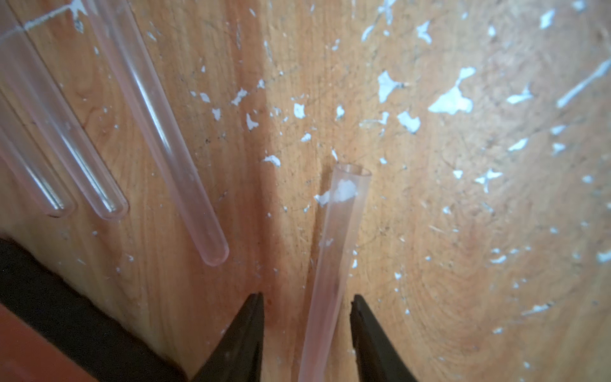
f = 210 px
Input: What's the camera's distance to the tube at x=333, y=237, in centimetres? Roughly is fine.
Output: The camera is 10 cm from the tube at x=333, y=237.
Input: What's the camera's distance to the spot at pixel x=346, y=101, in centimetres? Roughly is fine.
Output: The camera is 8 cm from the spot at pixel x=346, y=101.
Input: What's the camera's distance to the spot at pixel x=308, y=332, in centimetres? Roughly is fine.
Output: The camera is 12 cm from the spot at pixel x=308, y=332.
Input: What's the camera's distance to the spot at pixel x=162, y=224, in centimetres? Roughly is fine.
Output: The camera is 12 cm from the spot at pixel x=162, y=224.
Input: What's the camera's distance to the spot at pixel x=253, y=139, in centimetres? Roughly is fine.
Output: The camera is 10 cm from the spot at pixel x=253, y=139.
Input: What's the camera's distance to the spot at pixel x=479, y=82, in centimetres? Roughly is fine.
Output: The camera is 7 cm from the spot at pixel x=479, y=82.
